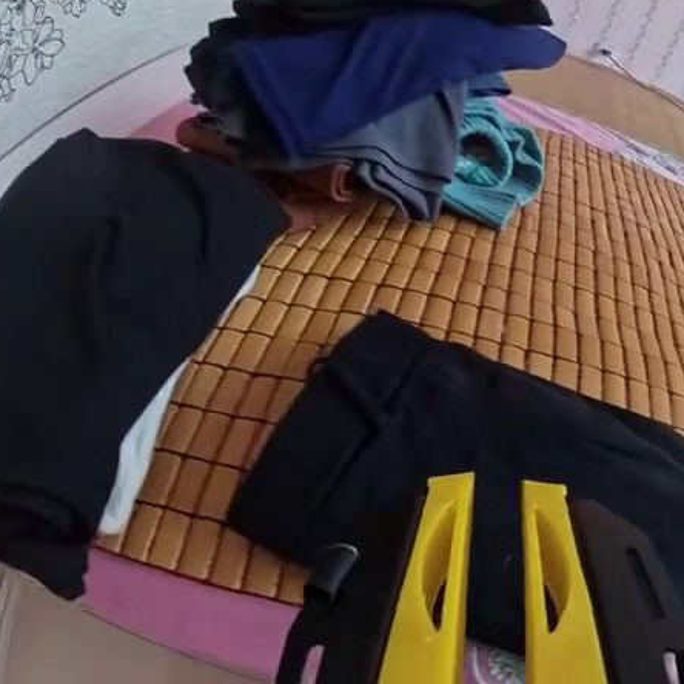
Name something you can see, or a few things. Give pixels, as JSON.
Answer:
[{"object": "black garment", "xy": [54, 339]}]

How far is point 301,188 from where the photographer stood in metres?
0.44

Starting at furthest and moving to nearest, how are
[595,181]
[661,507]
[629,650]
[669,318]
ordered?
[595,181]
[669,318]
[661,507]
[629,650]

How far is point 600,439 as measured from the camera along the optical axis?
0.878ft

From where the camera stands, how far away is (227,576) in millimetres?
252

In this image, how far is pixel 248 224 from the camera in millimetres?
333

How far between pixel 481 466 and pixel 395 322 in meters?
0.13

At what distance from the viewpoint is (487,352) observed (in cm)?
35.3

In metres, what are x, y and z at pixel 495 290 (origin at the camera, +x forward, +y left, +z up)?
(0.407, -0.143, 0.054)

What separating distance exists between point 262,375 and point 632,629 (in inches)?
12.75

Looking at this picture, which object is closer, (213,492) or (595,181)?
(213,492)

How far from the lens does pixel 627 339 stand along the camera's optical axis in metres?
0.37

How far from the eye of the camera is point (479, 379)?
304 mm

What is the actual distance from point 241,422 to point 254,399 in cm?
2.1

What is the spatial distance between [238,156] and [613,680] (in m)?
0.45

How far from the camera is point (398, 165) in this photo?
424 millimetres

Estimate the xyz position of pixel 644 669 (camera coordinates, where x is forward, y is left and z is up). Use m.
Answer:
(0.044, -0.046, -0.052)

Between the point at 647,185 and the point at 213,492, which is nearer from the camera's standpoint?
the point at 213,492
